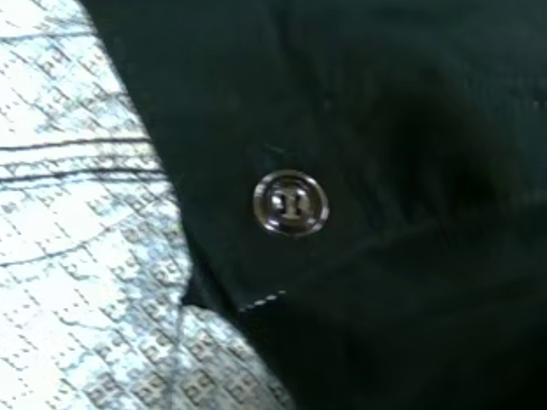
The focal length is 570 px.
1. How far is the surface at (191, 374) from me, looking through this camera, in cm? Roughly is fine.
12 cm
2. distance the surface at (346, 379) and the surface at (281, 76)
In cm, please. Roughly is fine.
7 cm
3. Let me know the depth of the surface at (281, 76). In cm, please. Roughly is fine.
13 cm
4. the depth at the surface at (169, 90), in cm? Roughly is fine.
13 cm
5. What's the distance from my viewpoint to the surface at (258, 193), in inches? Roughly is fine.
5 in
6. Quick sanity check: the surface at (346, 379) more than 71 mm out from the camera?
yes
